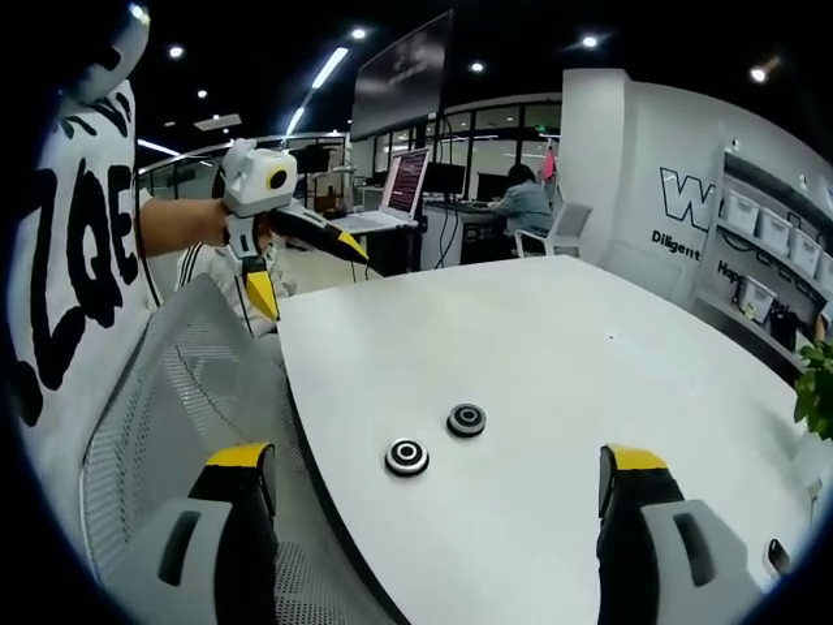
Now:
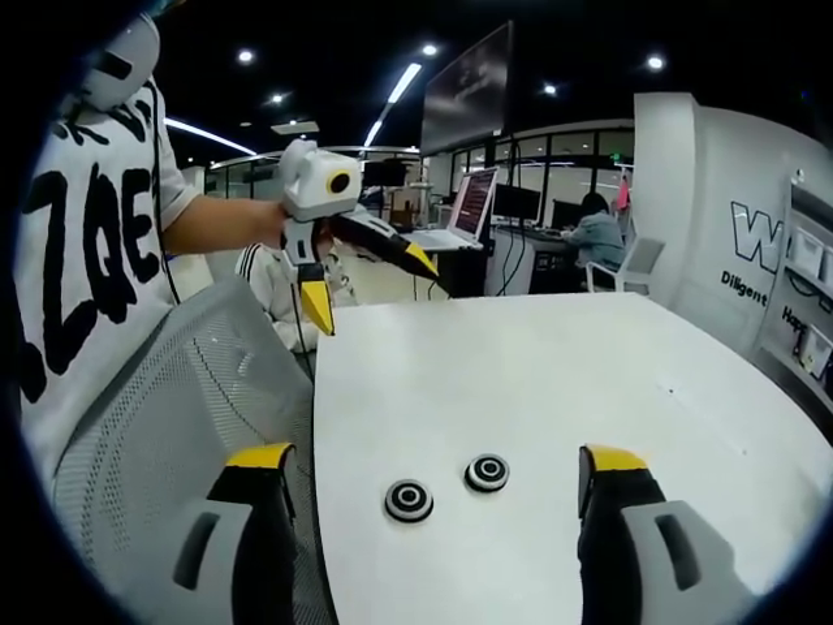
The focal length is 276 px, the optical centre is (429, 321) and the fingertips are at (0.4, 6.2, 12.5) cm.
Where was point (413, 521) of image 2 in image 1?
[414, 474]
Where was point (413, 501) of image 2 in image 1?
[411, 456]
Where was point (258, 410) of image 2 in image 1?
[235, 405]
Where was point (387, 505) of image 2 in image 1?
[387, 462]
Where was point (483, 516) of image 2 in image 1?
[471, 461]
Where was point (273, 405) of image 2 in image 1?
[249, 398]
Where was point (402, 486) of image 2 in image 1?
[399, 443]
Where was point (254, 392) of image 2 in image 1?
[231, 388]
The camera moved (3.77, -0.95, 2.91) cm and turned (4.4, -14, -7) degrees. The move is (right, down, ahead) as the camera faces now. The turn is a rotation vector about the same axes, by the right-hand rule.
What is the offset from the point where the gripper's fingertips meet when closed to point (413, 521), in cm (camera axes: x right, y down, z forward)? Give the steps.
In image 1: (414, 474)
Lens distortion: large, but it has little effect on this depth
With the camera's turn undone = (414, 474) rotated by (-4.4, 14, 7) degrees = (462, 506)
Disparity in x = 462 - 413 = 49 px
Pixels from centre = 462 - 429 = 33 px
Depth = (focal length · move right - pixels from centre · move ahead) / disparity = (276 · 3.77 - 33 · 2.91) / 49 = (1040.52 - 96.03) / 49 = 944.49 / 49 = 19.3 cm
Right of the camera ≈ -1.4 cm
Down from the camera ≈ 17.4 cm
Offset = (right, down, depth) - fingertips = (-1.4, 17.4, 19.3) - (0.4, 6.2, 12.5) = (-1.8, 11.2, 6.8) cm
Is that point where the fingertips would close? no
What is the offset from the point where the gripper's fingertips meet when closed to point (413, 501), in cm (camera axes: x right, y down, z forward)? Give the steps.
In image 1: (411, 456)
Lens distortion: large, but it has little effect on this depth
With the camera's turn undone = (411, 456) rotated by (-4.4, 14, 7) degrees = (461, 485)
Disparity in x = 461 - 413 = 48 px
Pixels from centre = 461 - 429 = 32 px
Depth = (focal length · move right - pixels from centre · move ahead) / disparity = (276 · 3.77 - 32 · 2.91) / 48 = (1040.52 - 93.12) / 48 = 947.4 / 48 = 19.7 cm
Right of the camera ≈ -1.4 cm
Down from the camera ≈ 15.3 cm
Offset = (right, down, depth) - fingertips = (-1.4, 15.3, 19.7) - (0.4, 6.2, 12.5) = (-1.8, 9.1, 7.2) cm
Is that point where the fingertips would close? no
